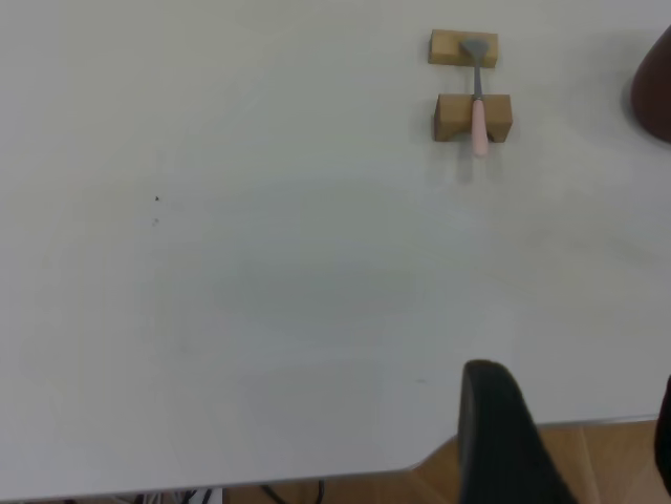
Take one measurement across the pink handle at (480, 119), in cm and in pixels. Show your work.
Actual span ≈ 4.7 cm
Edges: (480, 100), (480, 156)
Apparent span = 156 - 100 = 56 px
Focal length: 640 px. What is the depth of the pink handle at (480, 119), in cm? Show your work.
Distance from the camera = focal length · actual span / apparent span = 640 · 4.7 / 56 = 53.7 cm
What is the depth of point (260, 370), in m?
0.466
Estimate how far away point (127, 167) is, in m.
0.541
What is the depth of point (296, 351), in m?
0.471
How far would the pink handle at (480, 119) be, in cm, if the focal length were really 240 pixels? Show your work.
Distance from the camera = focal length · actual span / apparent span = 240 · 4.7 / 56 = 20.1 cm
